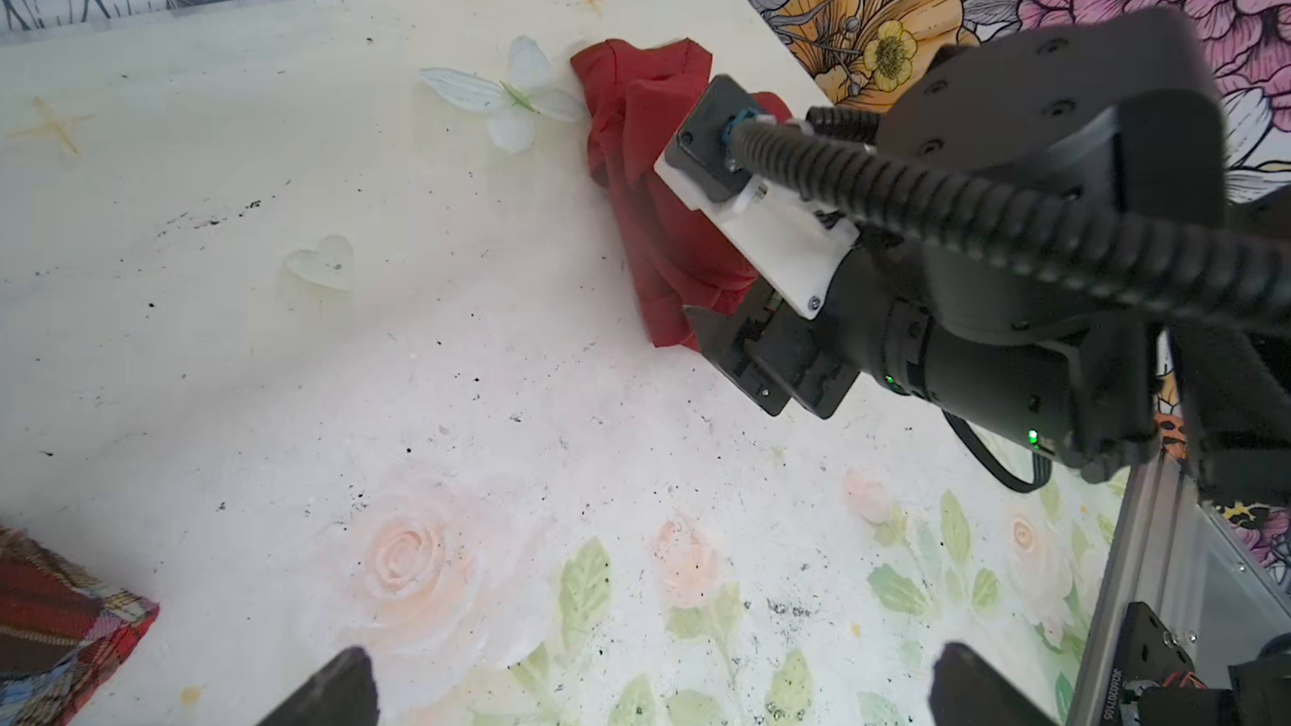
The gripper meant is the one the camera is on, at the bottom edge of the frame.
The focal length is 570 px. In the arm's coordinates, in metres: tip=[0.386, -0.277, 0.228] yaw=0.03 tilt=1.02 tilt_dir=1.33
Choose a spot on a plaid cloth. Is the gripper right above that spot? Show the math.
Plaid cloth: pixel (1, 635)
Where the gripper would land: (474, 689)
Gap right in the image ~ -0.157 m
Gap up in the image ~ 0.016 m
Image right, in the arm's axes = (cos(yaw), sin(yaw)) = (cos(0.03), sin(0.03)) = (1.000, 0.030)
Image up, in the arm's axes = (-sin(yaw), cos(yaw)) = (-0.030, 1.000)
Move = gap right * image right + gap up * image up = -0.157 * (1.000, 0.030) + 0.016 * (-0.030, 1.000) = (-0.157, 0.011) m
New position = tip + move = (0.386, -0.277) + (-0.157, 0.011) = (0.229, -0.266) m
Distance to move = sqrt((-0.157)**2 + 0.011**2) = 0.157 m
Lined up (within 0.02 m)? 0.157 >= 0.02, so no
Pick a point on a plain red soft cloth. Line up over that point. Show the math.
Plain red soft cloth: pixel (641, 88)
Where the gripper would land: (474, 689)
Gap right in the image ~ 0.053 m
Gap up in the image ~ 0.329 m
Image right, in the arm's axes = (cos(yaw), sin(yaw)) = (cos(0.03), sin(0.03)) = (1.000, 0.030)
Image up, in the arm's axes = (-sin(yaw), cos(yaw)) = (-0.030, 1.000)
Move = gap right * image right + gap up * image up = 0.053 * (1.000, 0.030) + 0.329 * (-0.030, 1.000) = (0.043, 0.331) m
New position = tip + move = (0.386, -0.277) + (0.043, 0.331) = (0.429, 0.054) m
Distance to move = sqrt(0.043**2 + 0.331**2) = 0.334 m
Lined up to begin with (within 0.02 m)? 0.334 >= 0.02, so no
